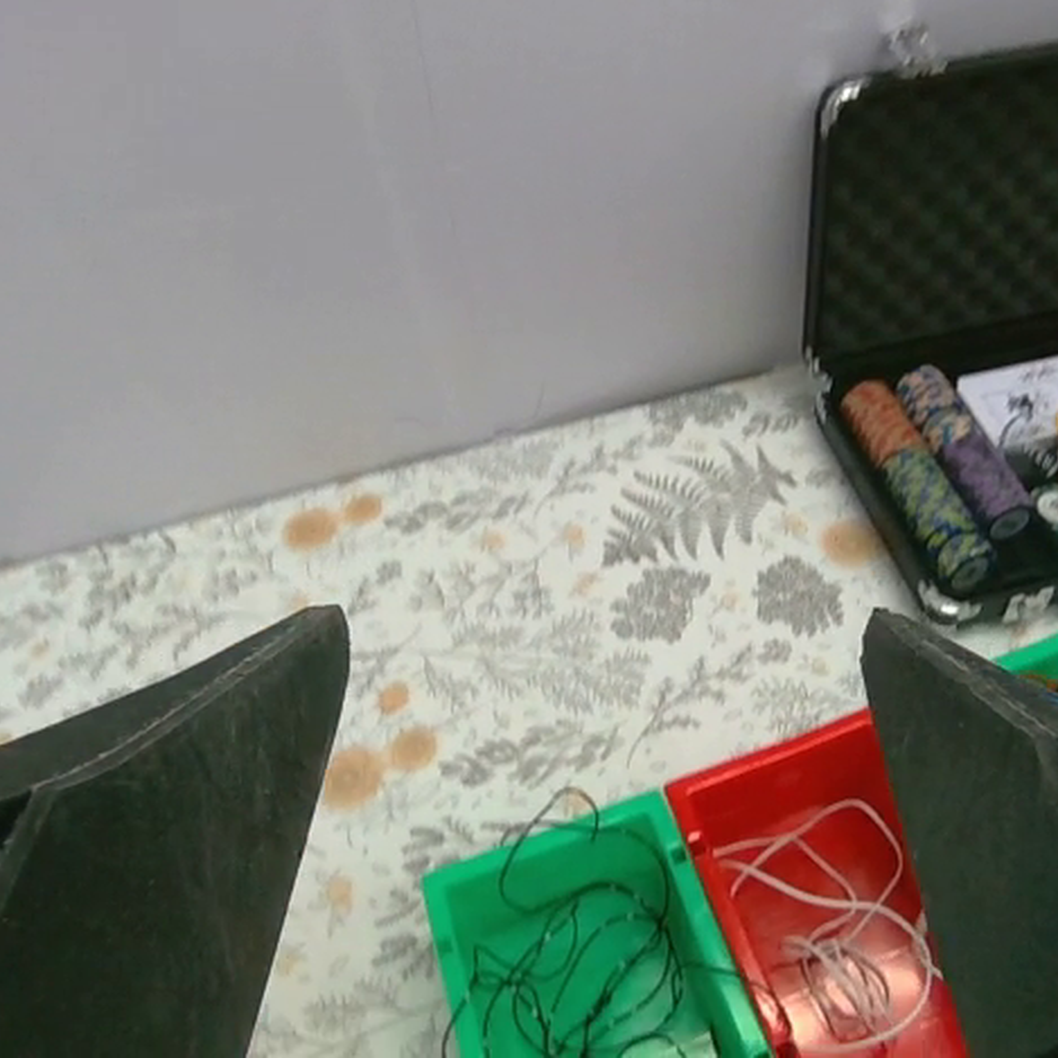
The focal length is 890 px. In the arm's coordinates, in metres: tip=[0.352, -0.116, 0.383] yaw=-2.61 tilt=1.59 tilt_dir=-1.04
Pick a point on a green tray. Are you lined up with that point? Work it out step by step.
Green tray: at (474, 923)
Spot straight below the gripper: (643, 1054)
Offset right in the image ≈ -0.082 m
Offset up in the image ≈ 0.052 m
Image right, in the arm's axes = (cos(yaw), sin(yaw)) = (cos(-2.61), sin(-2.61)) = (-0.862, -0.507)
Image up, in the arm's axes = (-sin(yaw), cos(yaw)) = (0.507, -0.862)
Move = offset right × image right + offset up × image up = -0.082 × (-0.862, -0.507) + 0.052 × (0.507, -0.862) = (0.097, -0.003) m
New position = tip + move = (0.352, -0.116) + (0.097, -0.003) = (0.449, -0.119) m
Length of the move = √(0.097² + (-0.003)²) = 0.097 m
Lined up (within 0.02 m)? 0.097 ≥ 0.02, so no
